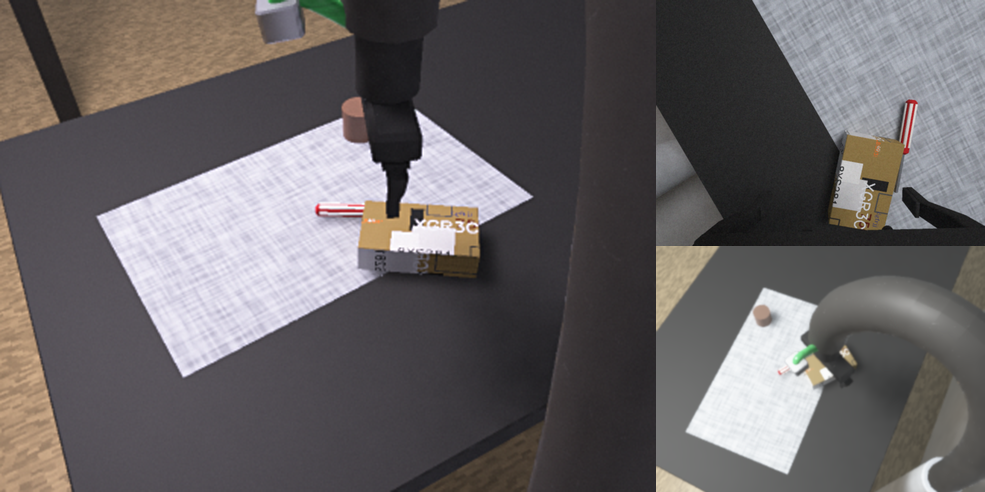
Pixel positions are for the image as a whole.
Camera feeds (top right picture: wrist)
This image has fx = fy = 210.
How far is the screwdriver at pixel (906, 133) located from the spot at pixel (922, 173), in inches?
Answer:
Estimated: 2.7 inches.
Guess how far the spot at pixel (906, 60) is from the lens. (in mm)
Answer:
The depth is 269 millimetres.
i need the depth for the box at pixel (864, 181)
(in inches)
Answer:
The box at pixel (864, 181) sits about 10.2 inches away.
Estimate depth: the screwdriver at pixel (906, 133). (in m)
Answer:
About 0.267 metres.
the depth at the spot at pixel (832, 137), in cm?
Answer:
Somewhere near 28.4 centimetres.
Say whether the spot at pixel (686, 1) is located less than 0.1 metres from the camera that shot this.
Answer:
No
